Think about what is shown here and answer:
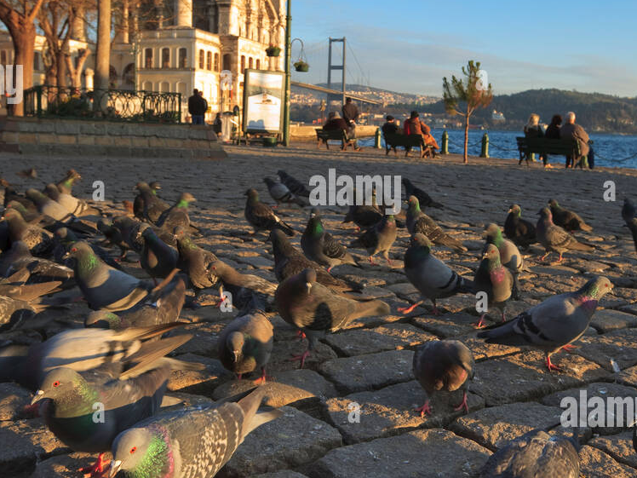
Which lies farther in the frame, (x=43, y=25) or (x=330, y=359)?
(x=43, y=25)

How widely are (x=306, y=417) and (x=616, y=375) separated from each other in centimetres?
204

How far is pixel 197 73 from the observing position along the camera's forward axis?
64.8 m

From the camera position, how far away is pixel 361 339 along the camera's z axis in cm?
446

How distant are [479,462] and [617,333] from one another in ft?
7.68

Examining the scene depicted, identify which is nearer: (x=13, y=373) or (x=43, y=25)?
(x=13, y=373)

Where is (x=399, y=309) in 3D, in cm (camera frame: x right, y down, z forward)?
(70, 61, 517)

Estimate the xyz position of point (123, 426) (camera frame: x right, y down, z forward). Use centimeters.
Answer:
(-84, 82, 272)

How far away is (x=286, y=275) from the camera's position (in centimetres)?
492

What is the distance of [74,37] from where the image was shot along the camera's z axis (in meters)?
49.8

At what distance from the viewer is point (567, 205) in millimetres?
11344

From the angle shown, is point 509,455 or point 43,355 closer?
point 509,455

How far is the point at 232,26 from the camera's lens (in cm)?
7712

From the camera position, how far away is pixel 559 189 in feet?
46.3

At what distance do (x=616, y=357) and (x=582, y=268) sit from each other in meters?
2.70

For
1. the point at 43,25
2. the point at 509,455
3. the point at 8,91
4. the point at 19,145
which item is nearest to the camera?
the point at 509,455

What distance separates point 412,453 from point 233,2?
81759mm

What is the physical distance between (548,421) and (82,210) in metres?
7.10

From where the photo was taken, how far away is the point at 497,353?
4.21m

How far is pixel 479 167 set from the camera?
67.9ft

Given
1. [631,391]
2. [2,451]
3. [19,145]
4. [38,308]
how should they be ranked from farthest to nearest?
[19,145] → [38,308] → [631,391] → [2,451]

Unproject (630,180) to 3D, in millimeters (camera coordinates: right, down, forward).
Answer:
(9208, -1730, 17320)

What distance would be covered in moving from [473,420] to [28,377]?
2.25m
